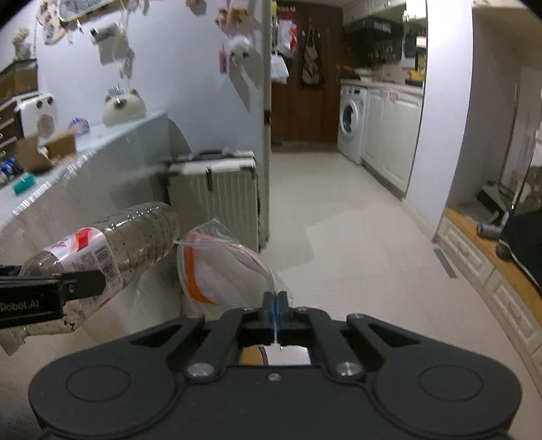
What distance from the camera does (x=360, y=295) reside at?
106.7 centimetres

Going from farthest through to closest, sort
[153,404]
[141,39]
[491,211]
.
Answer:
1. [491,211]
2. [141,39]
3. [153,404]

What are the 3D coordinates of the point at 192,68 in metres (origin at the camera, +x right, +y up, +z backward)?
(-0.344, 0.676, -0.812)

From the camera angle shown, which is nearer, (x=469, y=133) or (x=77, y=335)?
(x=77, y=335)

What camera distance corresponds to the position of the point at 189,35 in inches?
28.53

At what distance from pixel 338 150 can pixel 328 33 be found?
155.0 centimetres

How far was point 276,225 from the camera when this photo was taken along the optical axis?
153.6 centimetres

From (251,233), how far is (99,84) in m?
0.990

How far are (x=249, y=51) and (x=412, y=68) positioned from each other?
203.3 cm

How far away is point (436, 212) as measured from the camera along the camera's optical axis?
133.9cm

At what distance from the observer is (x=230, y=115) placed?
0.951 metres

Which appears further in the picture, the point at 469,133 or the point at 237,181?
the point at 469,133

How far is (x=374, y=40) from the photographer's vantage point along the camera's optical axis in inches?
86.08

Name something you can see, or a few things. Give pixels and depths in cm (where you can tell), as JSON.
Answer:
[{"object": "washing machine", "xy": [352, 124], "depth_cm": 239.4}, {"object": "clear plastic bag", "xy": [223, 267]}]

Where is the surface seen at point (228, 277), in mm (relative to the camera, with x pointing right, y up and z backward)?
(-29, -25, -147)

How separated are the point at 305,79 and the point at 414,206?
2.051 meters

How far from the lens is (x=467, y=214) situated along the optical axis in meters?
1.176

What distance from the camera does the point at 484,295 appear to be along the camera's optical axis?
952mm
